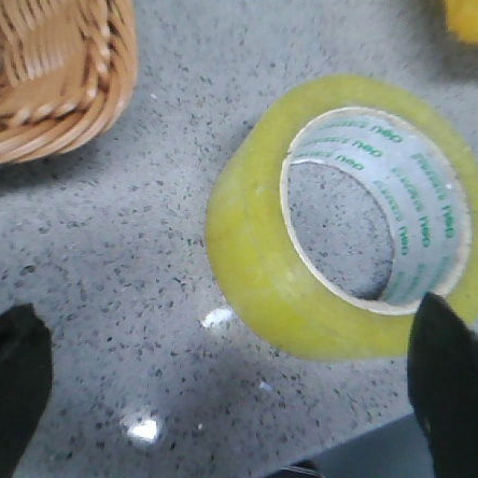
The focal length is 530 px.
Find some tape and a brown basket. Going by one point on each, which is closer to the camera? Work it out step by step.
Tape: at (360, 126), depth ≈ 22.0 cm
Brown basket: at (9, 81), depth ≈ 19.6 cm
Compare the depths: 19.6 < 22.0
Closer: brown basket
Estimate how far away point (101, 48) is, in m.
0.16
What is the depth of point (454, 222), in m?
0.22
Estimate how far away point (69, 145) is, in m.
0.15
